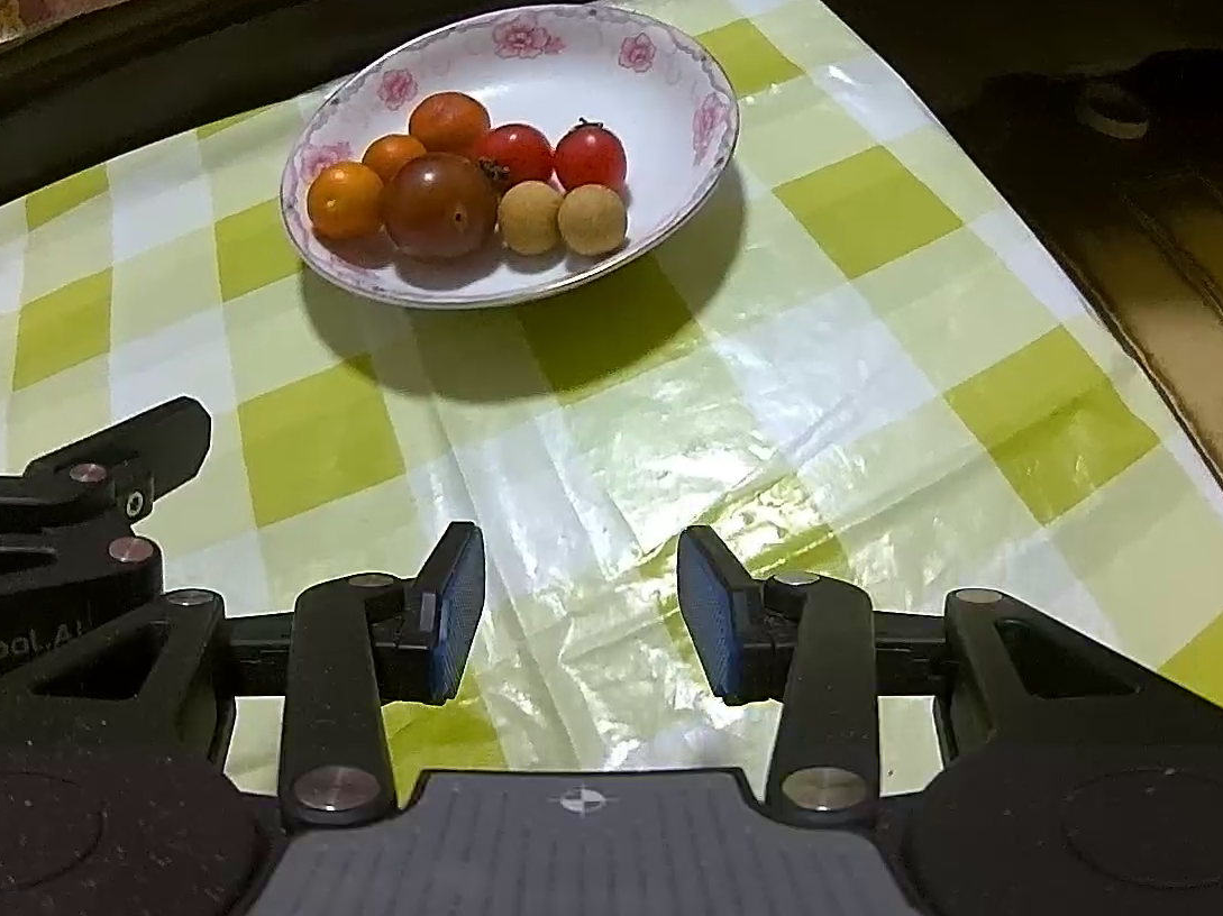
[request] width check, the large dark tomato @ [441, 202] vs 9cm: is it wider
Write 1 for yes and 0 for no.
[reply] 0
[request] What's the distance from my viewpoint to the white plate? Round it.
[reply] Roughly 37cm
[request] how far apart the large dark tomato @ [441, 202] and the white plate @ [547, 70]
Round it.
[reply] Roughly 12cm
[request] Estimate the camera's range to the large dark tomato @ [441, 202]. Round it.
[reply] Roughly 29cm
